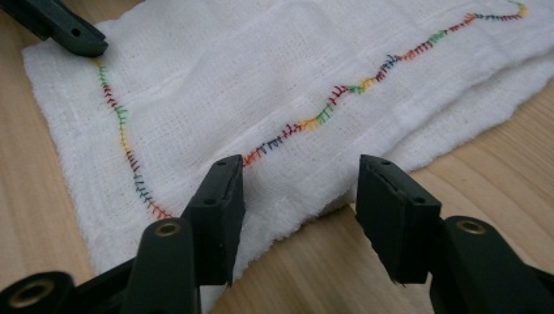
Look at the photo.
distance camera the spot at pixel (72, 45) approx. 128 mm
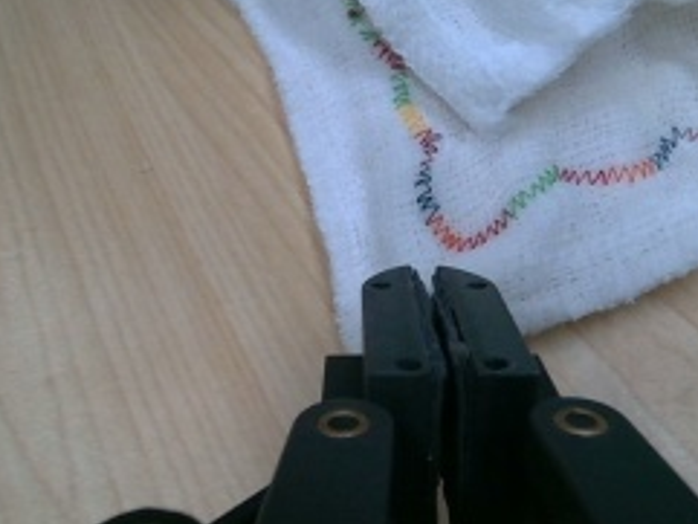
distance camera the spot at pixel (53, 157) approx. 144 mm
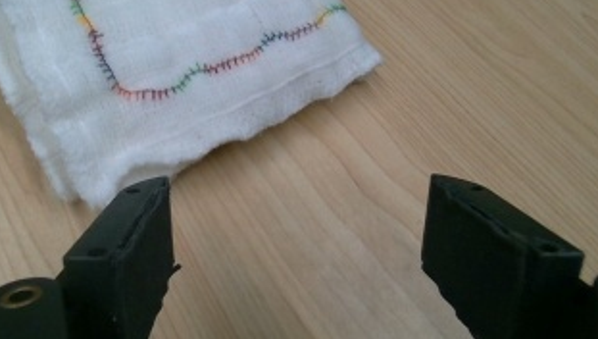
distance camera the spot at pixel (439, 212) approx. 95 mm
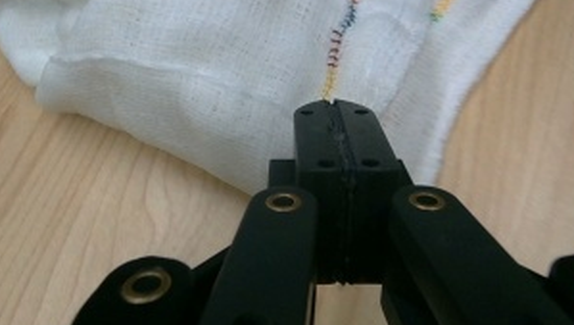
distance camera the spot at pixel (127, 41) approx. 119 mm
